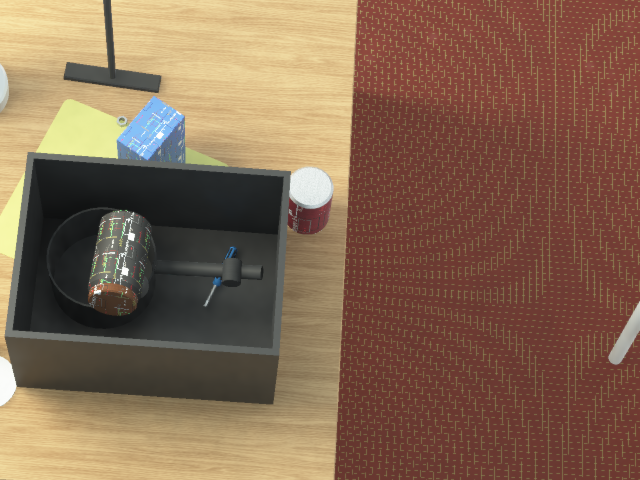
Query: What's the camera's distance to the can at column 309, row 200? I need it in metres. Round it. Number only.
Result: 3.1
Query: Now find how far the cylinder at column 231, row 272 is from the jar at column 119, row 263. I need it in metres. Round it. Number only.
Result: 0.2
Query: In this picture, how far from the camera is the cylinder at column 231, row 272? I need it in metres. Round it. Number only.
Result: 3.0
Query: which one is more distant point column 419, row 317 or the jar at column 119, row 263
Result: point column 419, row 317
